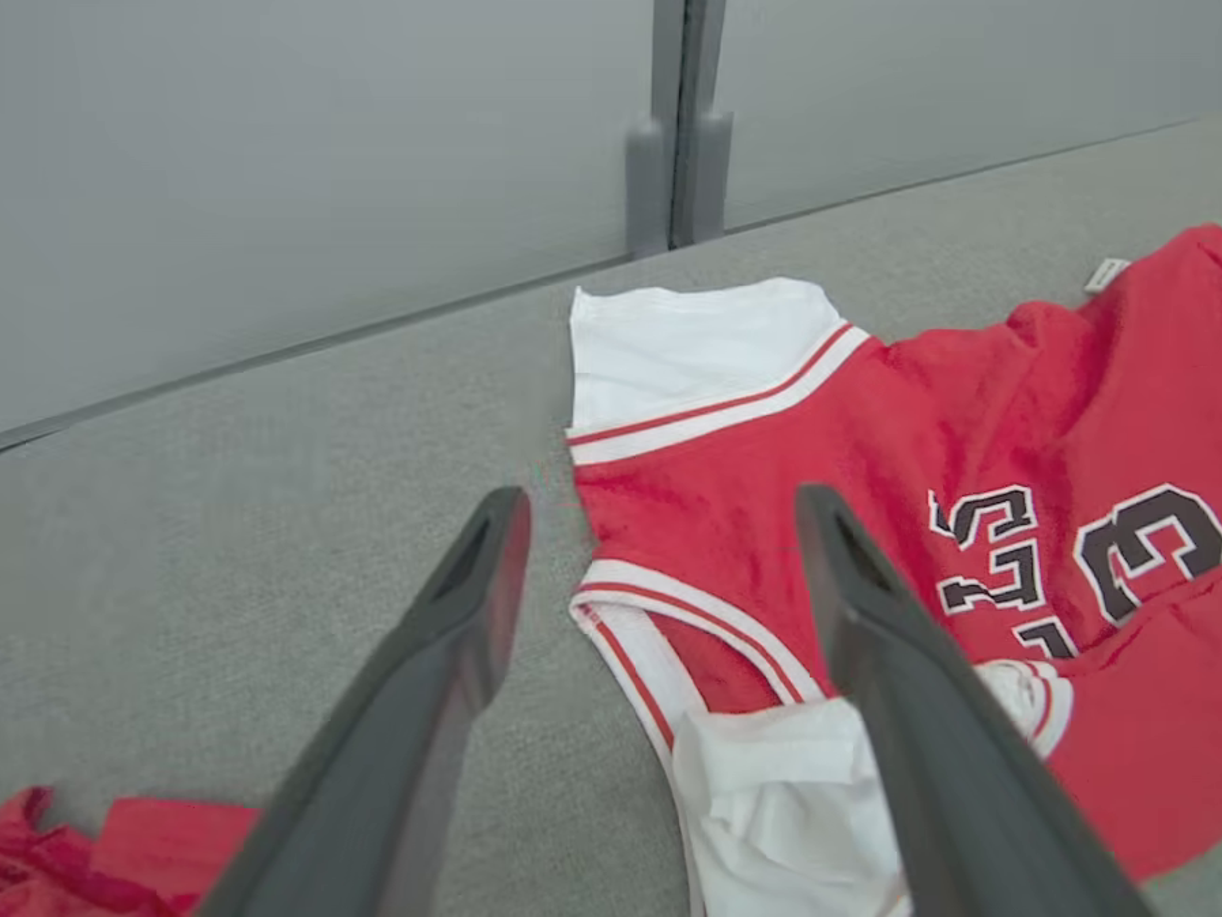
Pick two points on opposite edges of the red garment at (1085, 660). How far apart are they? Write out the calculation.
Real size: about 22.4 cm
Endpoints: (932, 332), (1180, 863)
Apparent size = sqrt((1180 - 932)^2 + (863 - 332)^2) = 586 px
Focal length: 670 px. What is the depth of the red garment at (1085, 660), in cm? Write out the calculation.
Depth = focal length * real size / apparent size = 670 * 22.4 / 586 = 25.6 cm
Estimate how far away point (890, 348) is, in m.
0.319
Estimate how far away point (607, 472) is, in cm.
28.6
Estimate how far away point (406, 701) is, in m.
0.069
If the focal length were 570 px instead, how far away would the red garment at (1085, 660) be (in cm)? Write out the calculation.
Depth = focal length * real size / apparent size = 570 * 22.4 / 586 = 21.8 cm
